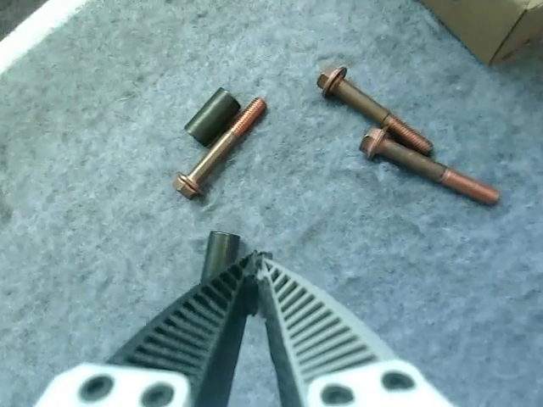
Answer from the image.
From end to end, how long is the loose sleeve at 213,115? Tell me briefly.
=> Estimated 3.5 cm.
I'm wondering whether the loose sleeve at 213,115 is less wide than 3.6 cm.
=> Yes
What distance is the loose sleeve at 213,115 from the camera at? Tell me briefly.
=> About 23.0 cm.
